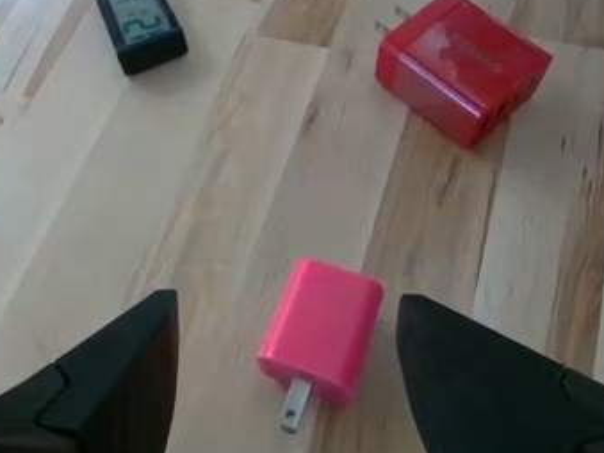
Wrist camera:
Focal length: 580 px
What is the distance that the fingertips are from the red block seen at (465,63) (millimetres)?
178mm
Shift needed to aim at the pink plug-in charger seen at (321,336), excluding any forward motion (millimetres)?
Right: 18mm and down: 42mm
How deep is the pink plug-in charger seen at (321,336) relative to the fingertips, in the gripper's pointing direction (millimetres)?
68mm
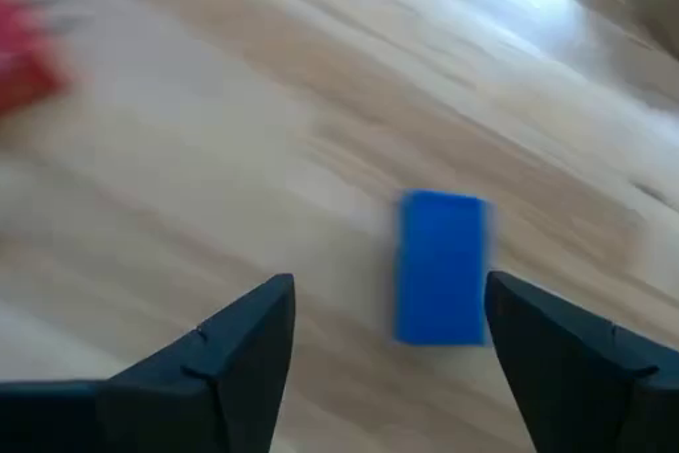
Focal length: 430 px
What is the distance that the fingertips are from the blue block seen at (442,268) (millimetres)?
71mm
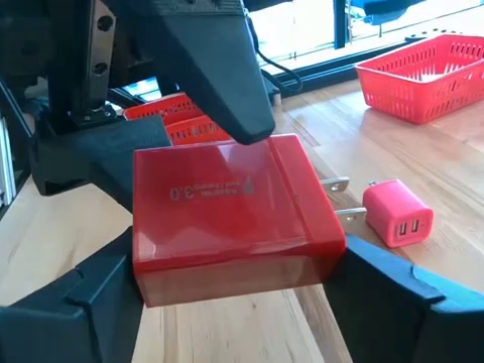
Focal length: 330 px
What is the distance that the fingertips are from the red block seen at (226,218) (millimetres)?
22mm
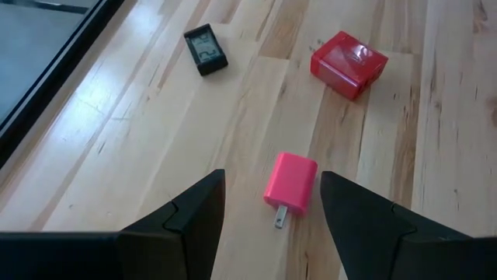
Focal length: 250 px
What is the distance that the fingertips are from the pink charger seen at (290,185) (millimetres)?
82mm
